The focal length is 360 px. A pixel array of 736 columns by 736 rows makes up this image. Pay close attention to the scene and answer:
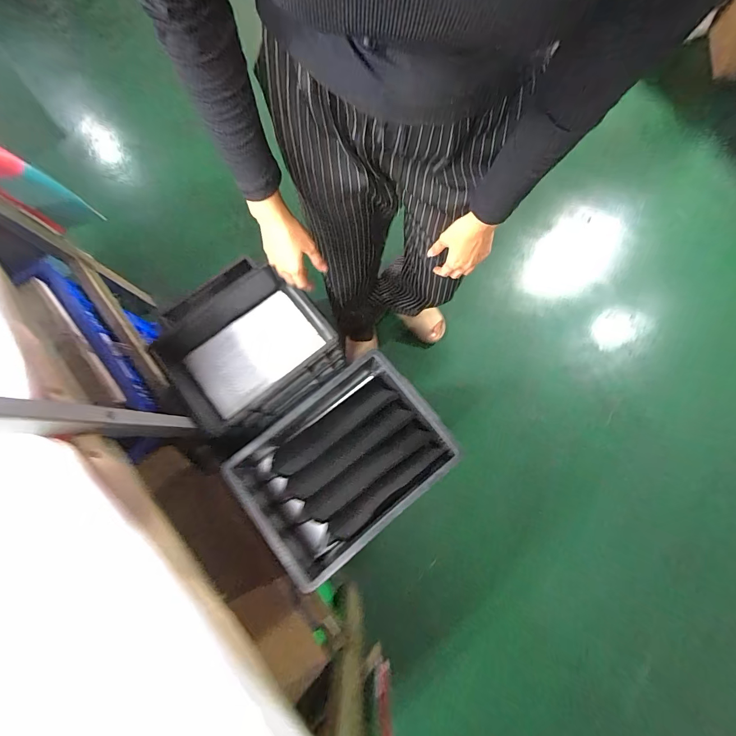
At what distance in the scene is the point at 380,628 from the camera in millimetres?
1001

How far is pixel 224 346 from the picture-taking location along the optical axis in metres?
0.862

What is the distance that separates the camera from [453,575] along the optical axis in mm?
1074

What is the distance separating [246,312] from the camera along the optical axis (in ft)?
2.937

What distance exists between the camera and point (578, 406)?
119.3 cm

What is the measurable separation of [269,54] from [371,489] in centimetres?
60.6

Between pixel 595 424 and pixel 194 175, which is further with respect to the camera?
pixel 194 175

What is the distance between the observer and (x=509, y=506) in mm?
1132

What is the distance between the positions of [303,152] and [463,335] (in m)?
0.915

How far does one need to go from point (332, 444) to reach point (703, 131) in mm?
2112

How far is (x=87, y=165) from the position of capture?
4.546ft

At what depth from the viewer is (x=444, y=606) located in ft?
3.407

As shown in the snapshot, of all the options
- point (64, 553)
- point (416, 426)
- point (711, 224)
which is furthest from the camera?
point (711, 224)

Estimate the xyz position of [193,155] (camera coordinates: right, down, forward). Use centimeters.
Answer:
(-72.9, -88.8, 149.4)

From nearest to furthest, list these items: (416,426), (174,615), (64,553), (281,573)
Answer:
(416,426) → (281,573) → (64,553) → (174,615)

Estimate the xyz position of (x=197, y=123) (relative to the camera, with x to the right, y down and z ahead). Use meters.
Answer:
(-0.694, -0.996, 1.460)

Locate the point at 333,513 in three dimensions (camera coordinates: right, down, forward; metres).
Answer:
(-0.061, 0.256, 0.630)

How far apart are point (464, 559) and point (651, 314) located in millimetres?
1367

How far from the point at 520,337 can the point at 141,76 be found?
165.0cm

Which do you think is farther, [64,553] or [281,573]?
[64,553]

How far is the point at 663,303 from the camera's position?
1634 millimetres

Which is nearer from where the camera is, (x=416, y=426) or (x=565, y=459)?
(x=416, y=426)

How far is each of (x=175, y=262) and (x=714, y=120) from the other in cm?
238.8
